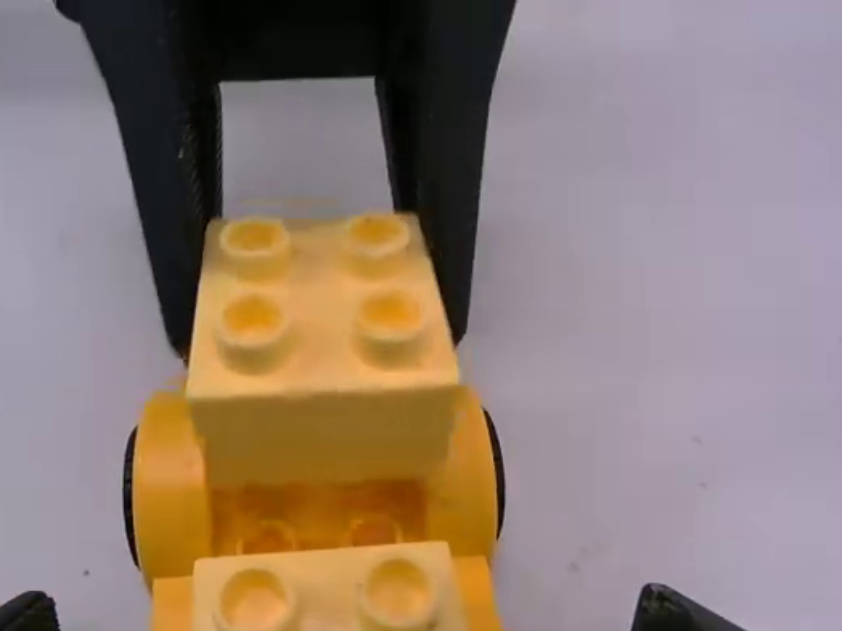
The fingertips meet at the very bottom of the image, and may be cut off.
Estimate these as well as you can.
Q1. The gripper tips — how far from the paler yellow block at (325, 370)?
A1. 1.6 inches

